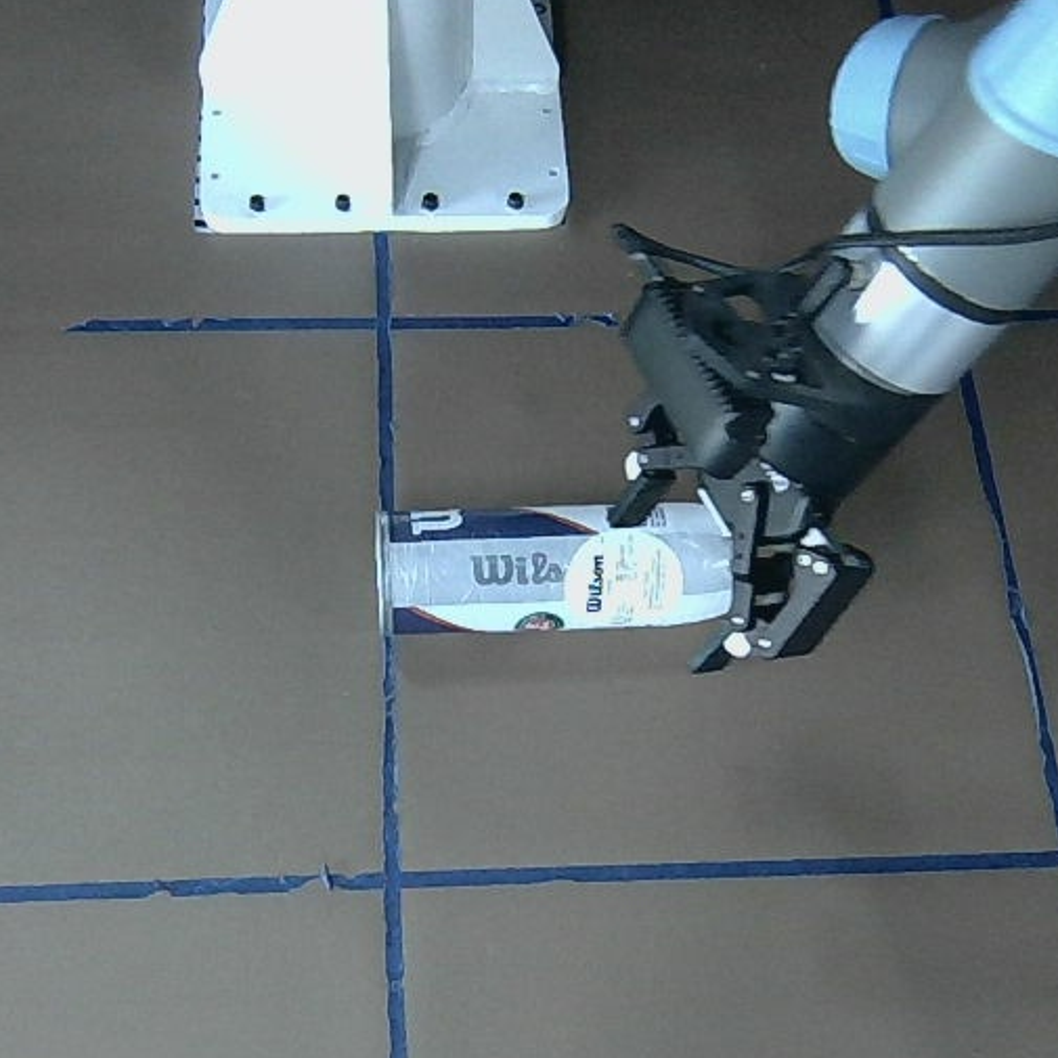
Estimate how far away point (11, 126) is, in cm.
105.2
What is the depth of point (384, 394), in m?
0.967
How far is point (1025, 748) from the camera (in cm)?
88.7
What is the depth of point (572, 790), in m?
0.856
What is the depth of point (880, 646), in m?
0.913
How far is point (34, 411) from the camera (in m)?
0.955
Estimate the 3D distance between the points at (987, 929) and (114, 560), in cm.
57.5
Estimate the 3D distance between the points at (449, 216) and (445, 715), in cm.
37.8
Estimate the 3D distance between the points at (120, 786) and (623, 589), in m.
0.317
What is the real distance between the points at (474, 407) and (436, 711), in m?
0.223
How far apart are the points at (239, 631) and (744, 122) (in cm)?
55.5
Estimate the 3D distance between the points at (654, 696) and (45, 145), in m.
0.605
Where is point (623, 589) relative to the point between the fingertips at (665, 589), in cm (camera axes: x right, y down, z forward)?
-0.9, -1.0, 12.8
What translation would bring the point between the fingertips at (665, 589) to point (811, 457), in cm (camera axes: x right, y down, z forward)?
4.8, -4.6, -11.5
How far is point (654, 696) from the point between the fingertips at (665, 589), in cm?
17.2
